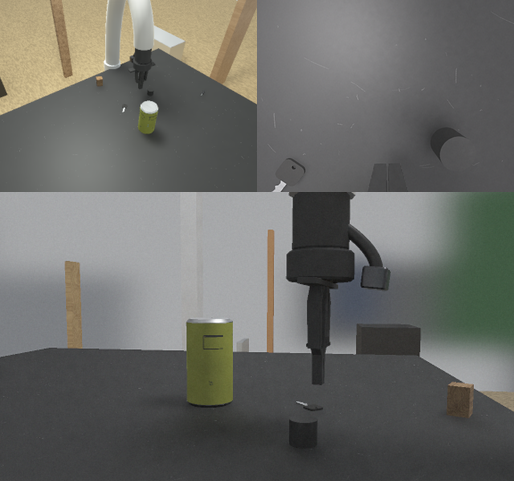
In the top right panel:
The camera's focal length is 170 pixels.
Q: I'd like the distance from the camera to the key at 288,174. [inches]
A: 6.3 inches.
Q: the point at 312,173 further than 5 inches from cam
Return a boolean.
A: True
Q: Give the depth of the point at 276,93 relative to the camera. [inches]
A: 6.1 inches.
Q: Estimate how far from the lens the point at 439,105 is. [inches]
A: 6.4 inches.
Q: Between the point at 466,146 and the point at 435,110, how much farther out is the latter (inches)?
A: 0.9 inches.
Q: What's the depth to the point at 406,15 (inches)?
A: 6.0 inches.
